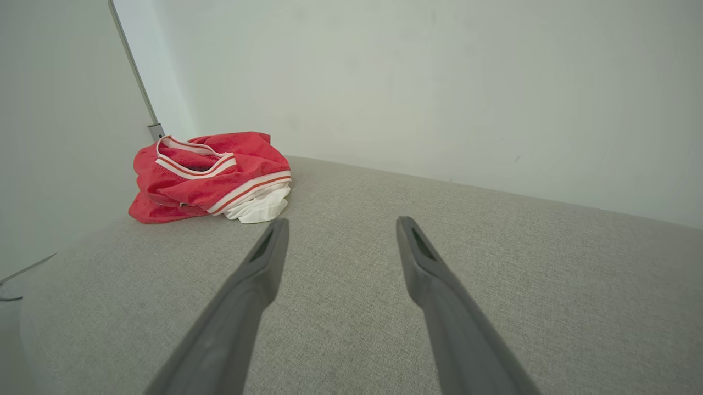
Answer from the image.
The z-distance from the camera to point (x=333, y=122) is 702 mm.
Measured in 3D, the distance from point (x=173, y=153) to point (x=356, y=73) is 419 mm.
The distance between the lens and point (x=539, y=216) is 305 mm.
